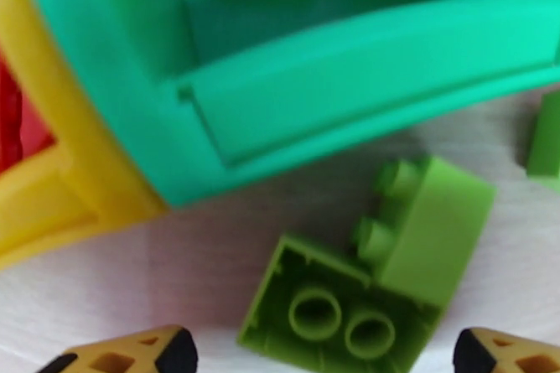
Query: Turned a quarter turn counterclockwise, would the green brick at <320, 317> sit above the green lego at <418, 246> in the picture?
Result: no
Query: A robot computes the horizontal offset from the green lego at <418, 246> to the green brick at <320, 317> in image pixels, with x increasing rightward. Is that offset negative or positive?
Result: negative
